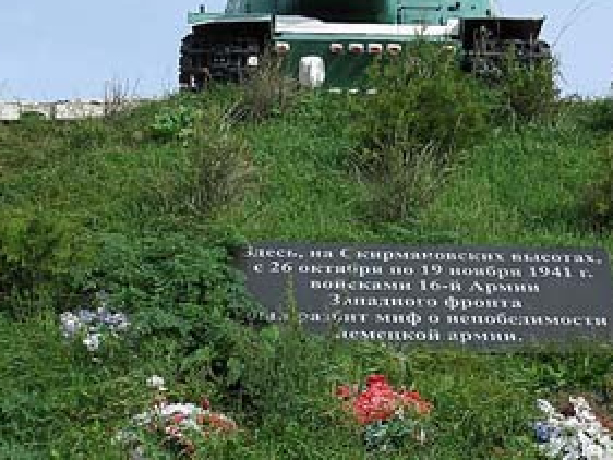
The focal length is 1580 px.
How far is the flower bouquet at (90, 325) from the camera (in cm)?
711.3
